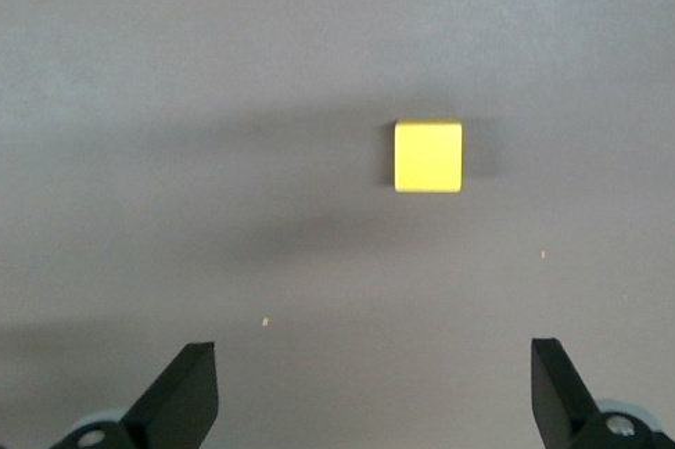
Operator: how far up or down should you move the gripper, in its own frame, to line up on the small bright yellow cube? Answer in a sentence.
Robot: The small bright yellow cube is 0.040 meters up.
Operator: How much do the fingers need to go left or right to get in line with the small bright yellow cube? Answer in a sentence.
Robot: It comes to 0.025 meters right.
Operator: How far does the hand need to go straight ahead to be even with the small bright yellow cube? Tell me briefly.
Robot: 0.236 meters more.
